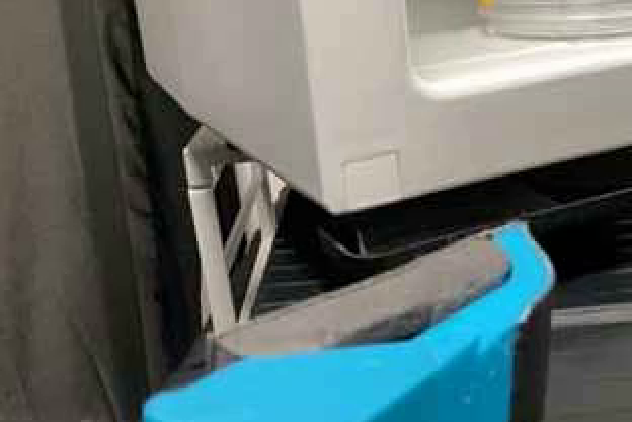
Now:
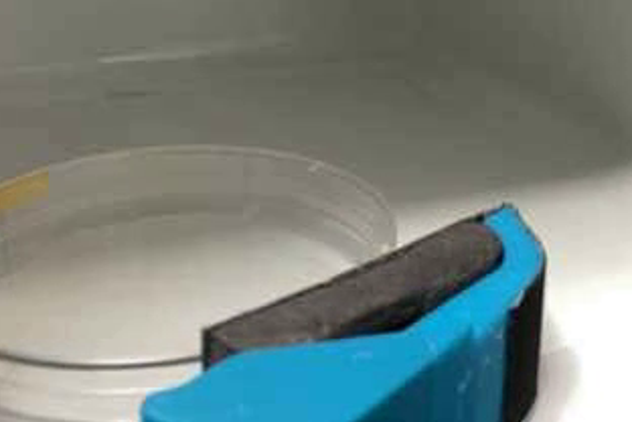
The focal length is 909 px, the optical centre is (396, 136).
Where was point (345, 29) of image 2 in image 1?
out of view
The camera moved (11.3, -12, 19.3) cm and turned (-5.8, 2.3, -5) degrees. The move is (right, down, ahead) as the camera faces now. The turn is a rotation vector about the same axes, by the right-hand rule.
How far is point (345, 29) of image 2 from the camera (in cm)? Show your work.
Match in image 1: out of view, so can't triangulate
Depth ≈ 39.5 cm
